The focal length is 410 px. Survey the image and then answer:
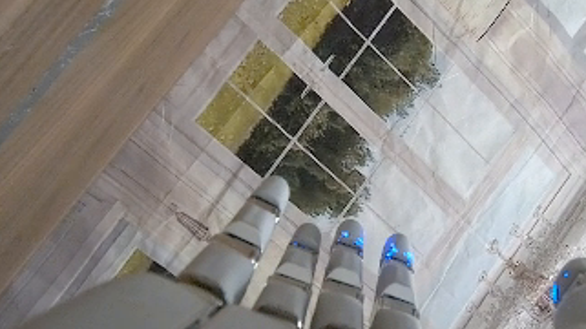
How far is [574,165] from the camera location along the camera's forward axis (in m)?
0.678

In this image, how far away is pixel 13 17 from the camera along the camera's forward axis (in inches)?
13.24

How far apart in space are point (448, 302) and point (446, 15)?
0.455 meters

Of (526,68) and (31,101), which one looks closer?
(31,101)

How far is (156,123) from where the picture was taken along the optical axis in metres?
0.663

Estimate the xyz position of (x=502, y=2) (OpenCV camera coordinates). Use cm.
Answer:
(36.1, -25.7, 68.4)

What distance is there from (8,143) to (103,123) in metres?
0.137

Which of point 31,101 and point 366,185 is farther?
point 366,185

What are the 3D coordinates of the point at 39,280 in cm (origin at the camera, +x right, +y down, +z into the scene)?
(-34.9, 15.9, 65.5)

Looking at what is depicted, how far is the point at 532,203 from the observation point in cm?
67.5

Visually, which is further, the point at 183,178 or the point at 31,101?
the point at 183,178

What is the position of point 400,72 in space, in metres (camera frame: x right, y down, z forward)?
(0.181, -0.139, 0.678)

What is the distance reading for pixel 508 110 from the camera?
0.675 m

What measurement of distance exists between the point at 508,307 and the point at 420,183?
0.276 m

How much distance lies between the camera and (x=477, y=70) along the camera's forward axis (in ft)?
2.224

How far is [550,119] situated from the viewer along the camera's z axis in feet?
2.218

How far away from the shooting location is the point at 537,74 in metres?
0.678

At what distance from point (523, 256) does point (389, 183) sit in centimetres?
29.0

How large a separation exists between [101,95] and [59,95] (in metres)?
0.066

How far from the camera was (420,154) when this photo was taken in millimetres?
670

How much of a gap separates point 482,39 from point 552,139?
210mm
